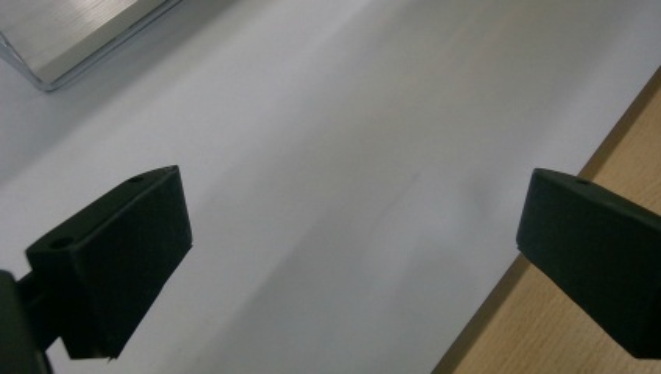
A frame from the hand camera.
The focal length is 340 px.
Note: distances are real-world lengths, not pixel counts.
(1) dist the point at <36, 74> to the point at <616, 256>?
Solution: 0.271 meters or so.
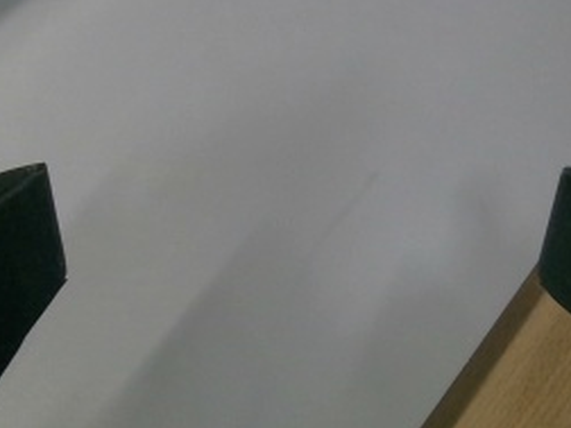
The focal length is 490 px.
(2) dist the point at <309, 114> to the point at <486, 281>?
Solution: 0.068 meters or so.
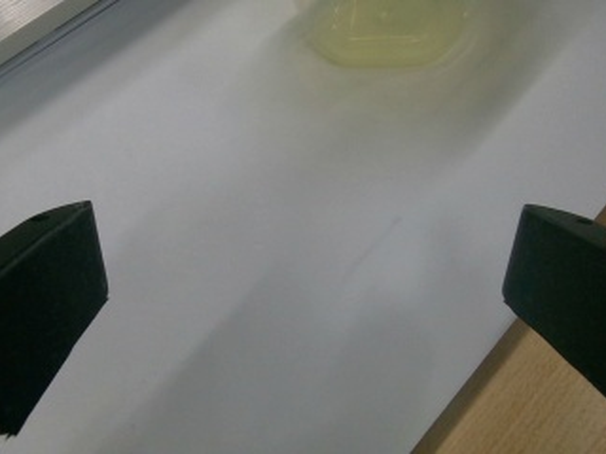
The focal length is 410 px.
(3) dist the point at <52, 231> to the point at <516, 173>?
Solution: 0.141 meters or so.
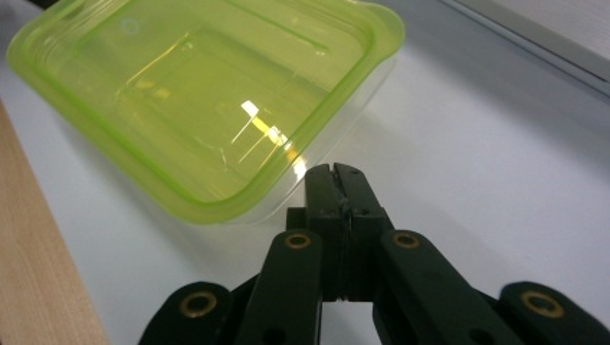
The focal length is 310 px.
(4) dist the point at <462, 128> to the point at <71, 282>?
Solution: 0.211 meters or so.
